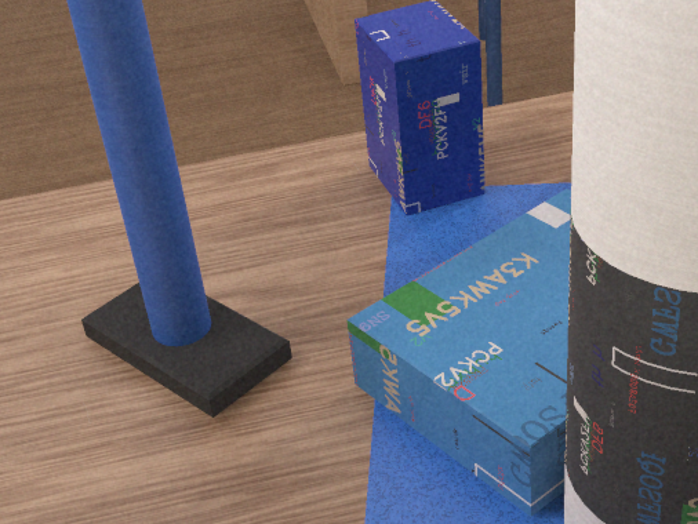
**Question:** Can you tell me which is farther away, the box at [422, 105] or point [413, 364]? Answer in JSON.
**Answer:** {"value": "box at [422, 105]"}

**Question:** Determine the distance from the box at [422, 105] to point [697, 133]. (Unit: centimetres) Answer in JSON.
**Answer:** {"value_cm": 32.1}

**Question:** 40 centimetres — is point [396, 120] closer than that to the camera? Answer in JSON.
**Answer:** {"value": false}

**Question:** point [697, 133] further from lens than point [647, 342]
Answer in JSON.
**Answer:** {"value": false}

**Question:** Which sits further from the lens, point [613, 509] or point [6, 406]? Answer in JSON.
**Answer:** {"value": "point [6, 406]"}

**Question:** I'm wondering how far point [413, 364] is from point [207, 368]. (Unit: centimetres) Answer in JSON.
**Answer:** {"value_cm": 10.7}

